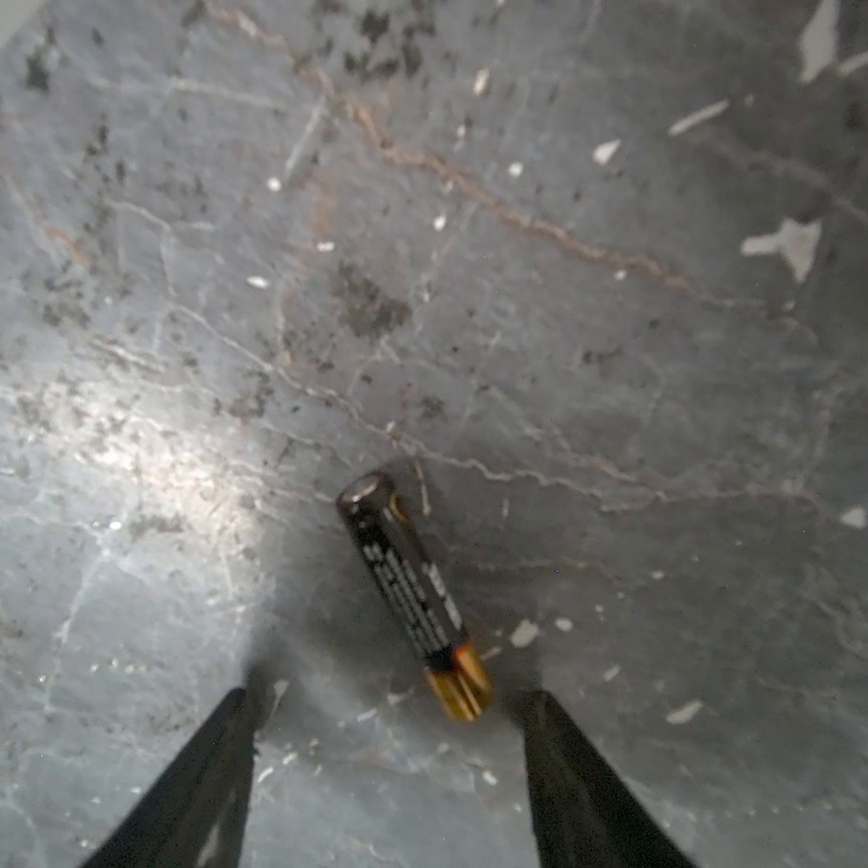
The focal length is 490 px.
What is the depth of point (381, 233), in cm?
7.3
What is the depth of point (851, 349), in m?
0.076
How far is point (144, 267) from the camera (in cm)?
7.5
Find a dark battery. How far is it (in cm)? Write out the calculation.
Pixel: (414, 593)
Edge pixels: (355, 480), (479, 715)
Apparent size = √((479 - 355)² + (715 - 480)²) = 266 px
Physical size ≈ 4.9 cm
Distance = focal length · physical size / apparent size = 490 · 4.9 / 266 = 9.0 cm
